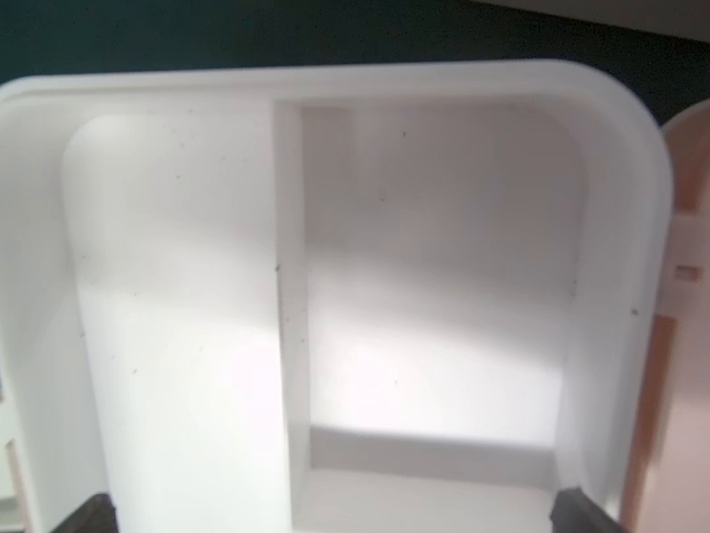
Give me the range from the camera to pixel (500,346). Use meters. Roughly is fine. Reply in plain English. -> From the viewpoint of this photo, pixel (500,346) is 0.13 meters away.
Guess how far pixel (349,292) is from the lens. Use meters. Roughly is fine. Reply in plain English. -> Measured from the camera, pixel (349,292) is 0.13 meters away.
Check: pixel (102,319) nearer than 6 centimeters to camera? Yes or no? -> No.
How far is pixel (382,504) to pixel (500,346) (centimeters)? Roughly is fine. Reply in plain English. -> The real-world distance between pixel (382,504) and pixel (500,346) is approximately 6 centimeters.
